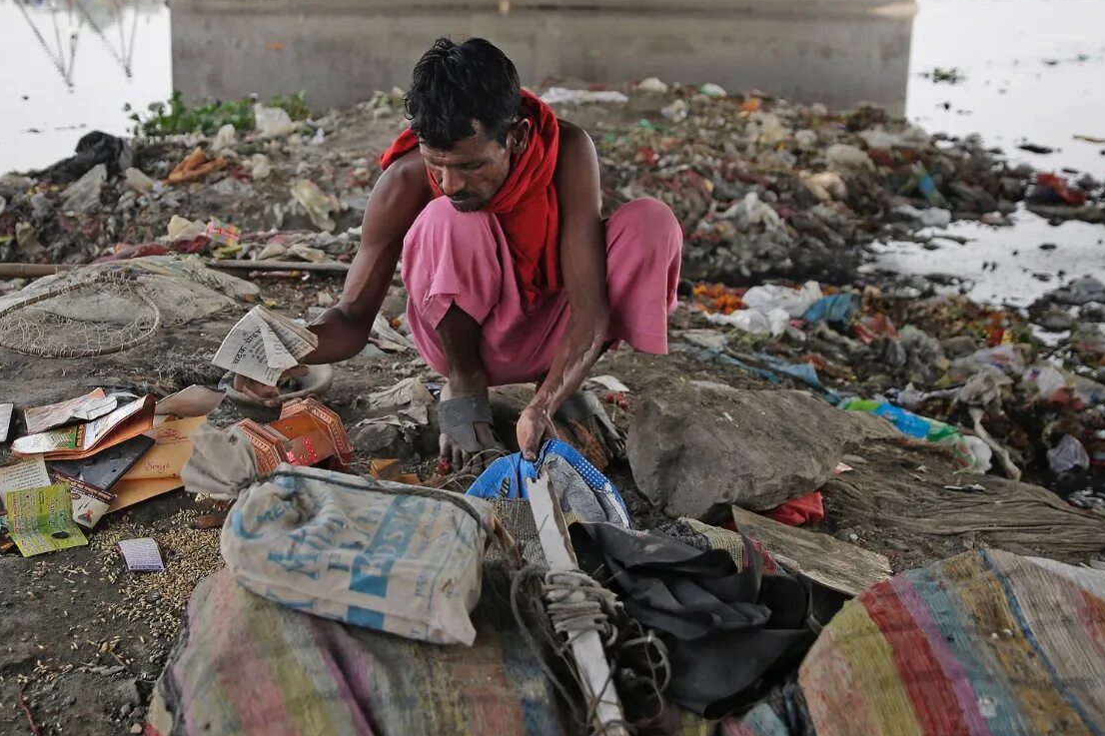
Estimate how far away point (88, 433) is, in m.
2.43
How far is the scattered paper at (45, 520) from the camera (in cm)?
216.4
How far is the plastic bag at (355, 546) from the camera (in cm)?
120.7
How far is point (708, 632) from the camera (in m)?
1.32
